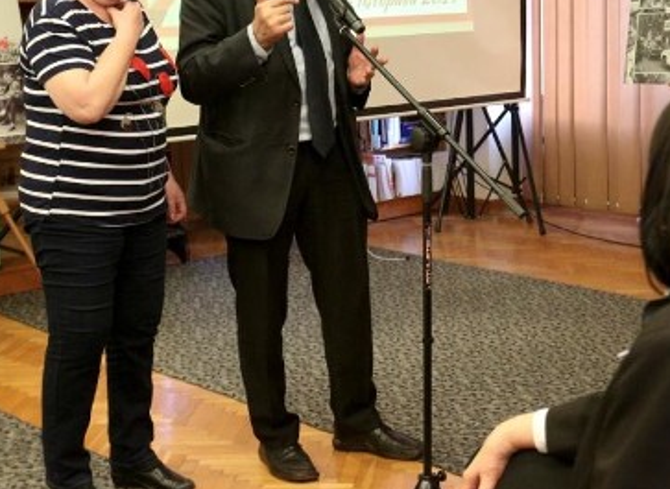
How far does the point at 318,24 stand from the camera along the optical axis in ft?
10.3

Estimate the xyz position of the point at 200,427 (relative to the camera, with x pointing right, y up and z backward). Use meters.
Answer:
(-0.41, -0.55, -3.70)

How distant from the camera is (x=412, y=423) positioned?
363cm

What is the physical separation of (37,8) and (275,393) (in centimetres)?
116

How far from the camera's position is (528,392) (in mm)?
3861

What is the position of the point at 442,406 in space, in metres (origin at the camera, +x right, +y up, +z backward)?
(0.34, -0.51, -3.75)

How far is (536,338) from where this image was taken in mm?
4488

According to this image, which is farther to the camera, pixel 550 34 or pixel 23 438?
pixel 550 34

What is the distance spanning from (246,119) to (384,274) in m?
2.70

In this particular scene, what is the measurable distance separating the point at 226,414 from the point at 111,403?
2.44ft

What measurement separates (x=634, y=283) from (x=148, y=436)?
2900mm

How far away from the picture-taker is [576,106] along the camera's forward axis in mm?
6867

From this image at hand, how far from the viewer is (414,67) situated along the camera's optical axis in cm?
597

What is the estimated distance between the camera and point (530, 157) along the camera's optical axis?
721 cm

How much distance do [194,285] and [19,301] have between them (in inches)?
29.9

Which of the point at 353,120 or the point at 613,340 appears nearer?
the point at 353,120

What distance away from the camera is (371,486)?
10.4 ft

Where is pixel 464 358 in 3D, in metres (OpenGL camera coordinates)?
(0.46, -0.41, -4.26)

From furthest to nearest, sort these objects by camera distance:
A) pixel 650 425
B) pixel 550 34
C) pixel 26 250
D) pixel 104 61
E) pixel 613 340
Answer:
pixel 550 34 → pixel 26 250 → pixel 613 340 → pixel 104 61 → pixel 650 425

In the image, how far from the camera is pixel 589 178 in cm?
688

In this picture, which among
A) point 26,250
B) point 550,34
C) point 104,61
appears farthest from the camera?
point 550,34

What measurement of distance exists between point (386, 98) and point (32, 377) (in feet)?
7.65

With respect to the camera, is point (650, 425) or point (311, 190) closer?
point (650, 425)
